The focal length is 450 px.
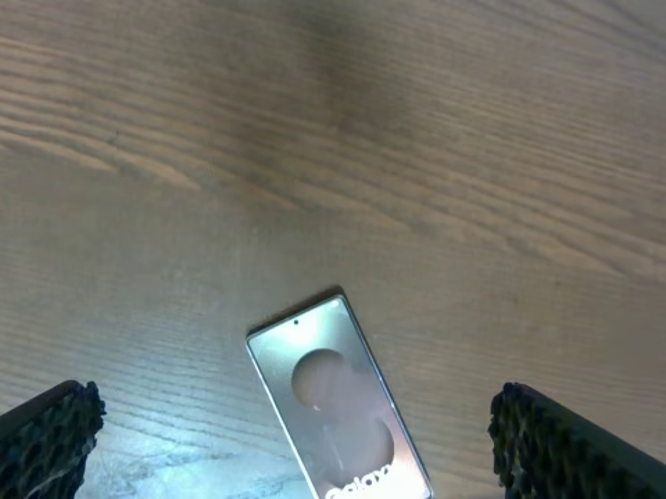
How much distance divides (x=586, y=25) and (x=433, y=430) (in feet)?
1.18

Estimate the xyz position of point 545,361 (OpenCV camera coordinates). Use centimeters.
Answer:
(16.6, 8.8, 36.6)

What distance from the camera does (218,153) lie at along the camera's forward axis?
1.073 ft

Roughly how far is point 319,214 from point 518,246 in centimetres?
16.1

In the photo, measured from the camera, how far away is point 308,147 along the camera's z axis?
34.1 centimetres

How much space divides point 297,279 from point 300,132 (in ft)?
0.36

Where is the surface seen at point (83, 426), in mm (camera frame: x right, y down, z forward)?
(-52, 37, 89)

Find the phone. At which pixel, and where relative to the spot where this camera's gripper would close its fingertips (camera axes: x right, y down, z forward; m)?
[329,374], offset (0.005, 0.058, 0.236)

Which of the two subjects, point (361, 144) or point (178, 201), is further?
point (361, 144)

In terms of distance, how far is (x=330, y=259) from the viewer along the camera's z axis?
338 mm

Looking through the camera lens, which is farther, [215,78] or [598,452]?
[215,78]

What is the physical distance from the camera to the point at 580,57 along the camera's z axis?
39.5 centimetres

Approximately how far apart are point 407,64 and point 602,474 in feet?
1.13

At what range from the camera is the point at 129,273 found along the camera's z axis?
1.012 feet

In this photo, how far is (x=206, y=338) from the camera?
31.6cm

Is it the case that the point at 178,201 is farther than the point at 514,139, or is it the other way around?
the point at 514,139

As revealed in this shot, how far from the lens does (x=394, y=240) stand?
0.35 metres

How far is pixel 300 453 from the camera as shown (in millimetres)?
322
